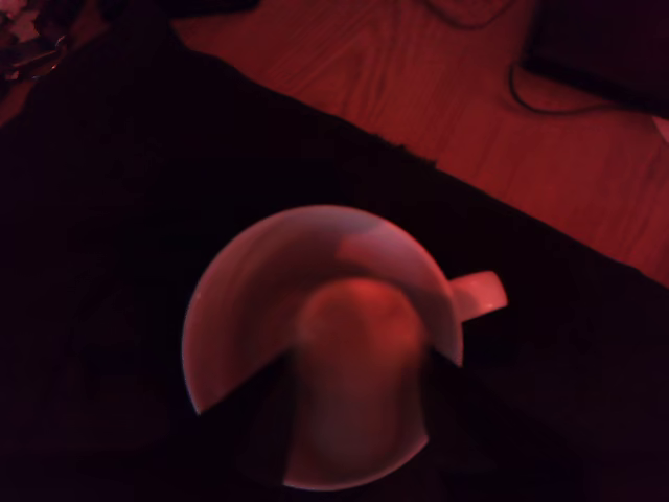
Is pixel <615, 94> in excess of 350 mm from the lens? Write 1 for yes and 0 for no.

0

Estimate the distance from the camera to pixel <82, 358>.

207 mm.

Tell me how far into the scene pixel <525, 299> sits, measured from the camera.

225 mm.

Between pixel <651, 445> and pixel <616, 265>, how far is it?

82 mm.

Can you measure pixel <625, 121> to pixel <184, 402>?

269 mm.

